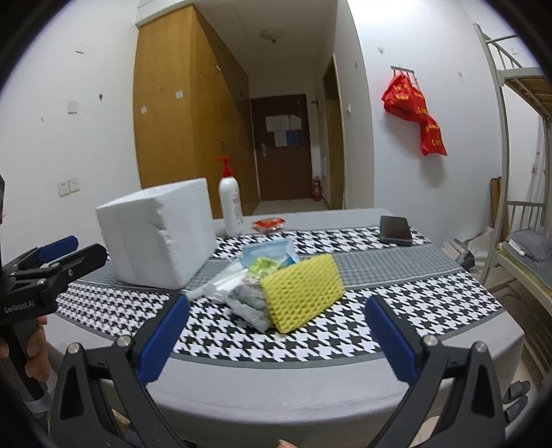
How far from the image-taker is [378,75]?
101.0 centimetres

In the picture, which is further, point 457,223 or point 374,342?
point 457,223

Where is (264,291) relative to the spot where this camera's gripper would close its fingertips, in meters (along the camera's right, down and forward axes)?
(-0.015, 0.027, 0.102)

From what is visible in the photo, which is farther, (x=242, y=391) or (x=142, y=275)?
(x=142, y=275)

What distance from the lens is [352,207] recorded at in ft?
6.371

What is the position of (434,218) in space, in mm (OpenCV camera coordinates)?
(1260, -128, 1345)

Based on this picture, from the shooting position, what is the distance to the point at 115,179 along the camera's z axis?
47.78 inches

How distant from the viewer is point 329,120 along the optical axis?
8.236ft

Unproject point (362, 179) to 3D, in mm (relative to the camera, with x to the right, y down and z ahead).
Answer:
(685, -440, 1545)

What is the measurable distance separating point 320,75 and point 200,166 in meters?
2.390

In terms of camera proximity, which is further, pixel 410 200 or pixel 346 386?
pixel 410 200

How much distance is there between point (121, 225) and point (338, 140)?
2837 mm

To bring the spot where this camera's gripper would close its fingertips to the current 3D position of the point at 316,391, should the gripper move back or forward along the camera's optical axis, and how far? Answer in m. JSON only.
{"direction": "forward", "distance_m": 0.024}

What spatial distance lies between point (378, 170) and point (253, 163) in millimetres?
2805

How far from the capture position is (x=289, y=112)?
11.332 ft

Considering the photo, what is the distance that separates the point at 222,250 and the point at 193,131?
4.370 ft

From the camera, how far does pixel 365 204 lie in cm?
153.8

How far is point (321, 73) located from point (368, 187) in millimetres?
2187

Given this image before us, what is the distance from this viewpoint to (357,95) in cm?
129.6

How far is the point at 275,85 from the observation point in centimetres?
326.4

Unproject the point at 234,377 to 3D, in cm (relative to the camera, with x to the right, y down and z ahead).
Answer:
(-4.3, 14.4, 17.4)

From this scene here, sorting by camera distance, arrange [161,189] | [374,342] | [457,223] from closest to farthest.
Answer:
[374,342], [161,189], [457,223]

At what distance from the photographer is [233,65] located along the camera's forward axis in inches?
89.23

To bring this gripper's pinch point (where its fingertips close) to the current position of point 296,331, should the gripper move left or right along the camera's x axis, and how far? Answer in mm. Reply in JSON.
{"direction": "right", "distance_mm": 22}

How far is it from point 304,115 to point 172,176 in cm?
294.7

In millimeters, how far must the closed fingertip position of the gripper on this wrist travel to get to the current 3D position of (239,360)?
125

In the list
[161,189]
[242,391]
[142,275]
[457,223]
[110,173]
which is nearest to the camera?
[242,391]
